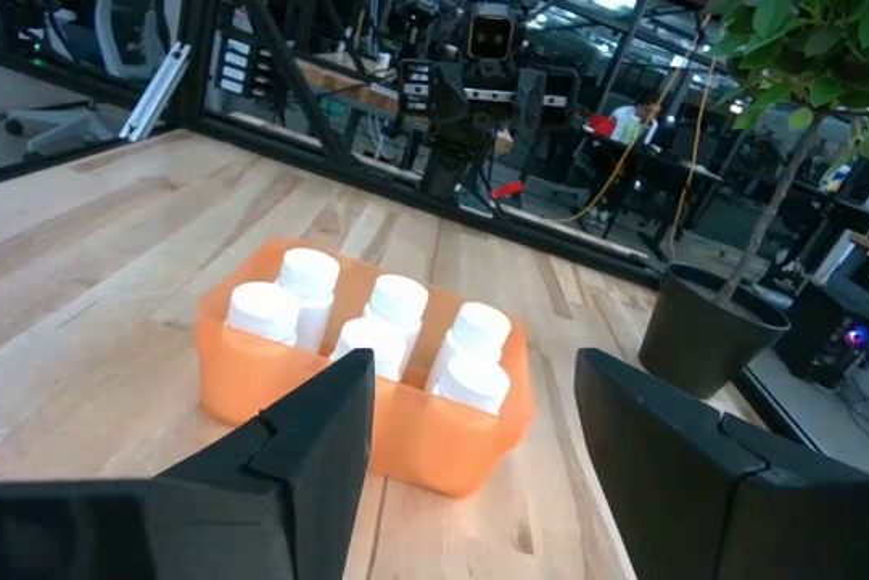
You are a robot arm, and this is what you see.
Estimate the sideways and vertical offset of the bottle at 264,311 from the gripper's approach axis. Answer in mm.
left by 97 millimeters and down by 46 millimeters
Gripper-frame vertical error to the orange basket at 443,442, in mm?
down by 113 millimeters
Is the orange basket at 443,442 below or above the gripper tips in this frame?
below
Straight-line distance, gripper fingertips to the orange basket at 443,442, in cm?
17.3 centimeters
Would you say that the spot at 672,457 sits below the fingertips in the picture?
yes
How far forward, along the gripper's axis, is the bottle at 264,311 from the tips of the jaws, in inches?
5.7 inches
